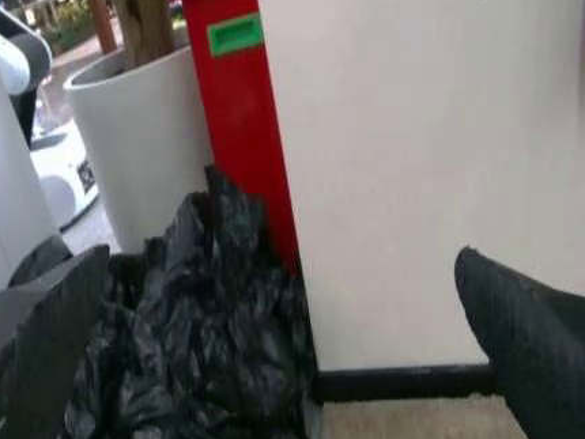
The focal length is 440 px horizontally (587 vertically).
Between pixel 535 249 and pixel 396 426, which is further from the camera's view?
pixel 396 426

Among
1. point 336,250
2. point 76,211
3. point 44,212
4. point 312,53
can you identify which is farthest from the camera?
point 76,211

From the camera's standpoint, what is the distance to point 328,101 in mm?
648

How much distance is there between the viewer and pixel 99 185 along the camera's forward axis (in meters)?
0.993

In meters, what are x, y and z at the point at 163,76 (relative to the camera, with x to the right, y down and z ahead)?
(-0.248, -0.205, 0.837)

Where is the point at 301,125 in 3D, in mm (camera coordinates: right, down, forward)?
(11, -104, 667)

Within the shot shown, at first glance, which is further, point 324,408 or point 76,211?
point 76,211

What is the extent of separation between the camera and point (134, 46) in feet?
3.208

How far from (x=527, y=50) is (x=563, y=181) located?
150mm

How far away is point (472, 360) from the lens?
0.766 meters

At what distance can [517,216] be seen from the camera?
668mm

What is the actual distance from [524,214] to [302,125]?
0.330 meters

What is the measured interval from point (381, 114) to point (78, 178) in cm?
140.8

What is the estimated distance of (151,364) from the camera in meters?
0.642

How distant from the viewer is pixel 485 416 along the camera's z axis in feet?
2.462

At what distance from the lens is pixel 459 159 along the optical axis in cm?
65.2

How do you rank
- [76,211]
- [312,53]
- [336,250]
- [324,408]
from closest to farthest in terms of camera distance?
[312,53] → [336,250] → [324,408] → [76,211]

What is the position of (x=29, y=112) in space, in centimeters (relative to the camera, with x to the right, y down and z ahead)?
(-104.3, -32.2, 165.9)

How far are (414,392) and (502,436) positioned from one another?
14.4 centimetres

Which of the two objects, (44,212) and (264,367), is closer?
(264,367)

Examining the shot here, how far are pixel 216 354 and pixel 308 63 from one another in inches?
13.64

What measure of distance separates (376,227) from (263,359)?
239 millimetres

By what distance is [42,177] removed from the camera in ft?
5.247
